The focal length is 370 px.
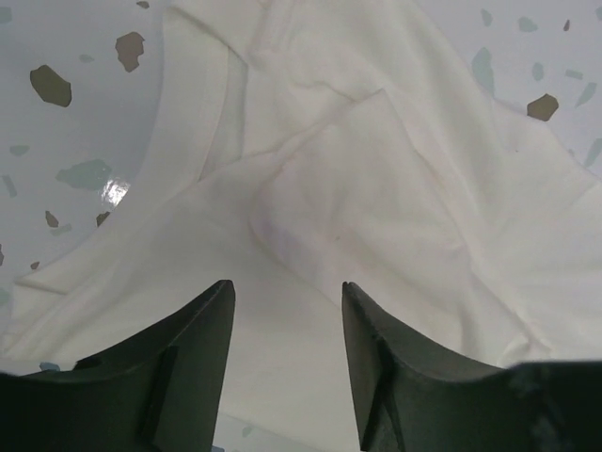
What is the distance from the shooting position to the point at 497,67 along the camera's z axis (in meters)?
0.189

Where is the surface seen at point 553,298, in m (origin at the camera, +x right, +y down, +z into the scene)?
(0.156, 0.044, 0.229)

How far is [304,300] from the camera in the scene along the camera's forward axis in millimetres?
207

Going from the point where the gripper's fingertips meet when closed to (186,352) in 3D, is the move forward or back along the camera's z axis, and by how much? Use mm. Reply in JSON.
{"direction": "back", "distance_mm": 62}

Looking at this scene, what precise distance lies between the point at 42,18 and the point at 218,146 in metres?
0.090

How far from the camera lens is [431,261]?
21.2 centimetres

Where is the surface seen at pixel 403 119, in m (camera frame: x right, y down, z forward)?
(0.050, -0.057, 0.189)

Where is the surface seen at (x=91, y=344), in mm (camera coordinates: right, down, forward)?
(-116, 62, 196)

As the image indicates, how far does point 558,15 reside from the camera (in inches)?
7.37

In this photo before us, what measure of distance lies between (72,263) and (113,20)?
117 mm

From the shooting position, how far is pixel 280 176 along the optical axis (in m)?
0.188

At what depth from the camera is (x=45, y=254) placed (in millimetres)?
181

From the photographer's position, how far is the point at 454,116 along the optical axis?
193 mm

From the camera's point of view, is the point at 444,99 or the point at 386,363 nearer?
the point at 386,363

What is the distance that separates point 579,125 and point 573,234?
64mm

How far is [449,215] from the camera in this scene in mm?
206

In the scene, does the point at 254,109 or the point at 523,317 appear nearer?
the point at 254,109

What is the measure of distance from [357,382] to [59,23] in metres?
0.190

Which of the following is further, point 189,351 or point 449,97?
point 449,97

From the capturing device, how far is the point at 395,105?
18.7cm

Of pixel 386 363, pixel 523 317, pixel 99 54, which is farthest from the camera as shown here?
pixel 523 317

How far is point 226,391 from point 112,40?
19.1 centimetres

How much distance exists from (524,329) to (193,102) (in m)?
0.237

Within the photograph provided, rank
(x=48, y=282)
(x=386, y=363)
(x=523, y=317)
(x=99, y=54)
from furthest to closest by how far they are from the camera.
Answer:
(x=523, y=317) > (x=48, y=282) > (x=99, y=54) > (x=386, y=363)

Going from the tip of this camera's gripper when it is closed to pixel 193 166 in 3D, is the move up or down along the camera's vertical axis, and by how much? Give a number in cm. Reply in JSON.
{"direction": "up", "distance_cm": 5.5}

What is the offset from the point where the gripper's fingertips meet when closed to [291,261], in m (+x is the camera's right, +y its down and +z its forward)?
(-0.001, -0.007, 0.052)

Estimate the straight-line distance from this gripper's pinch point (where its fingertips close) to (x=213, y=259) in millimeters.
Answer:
62
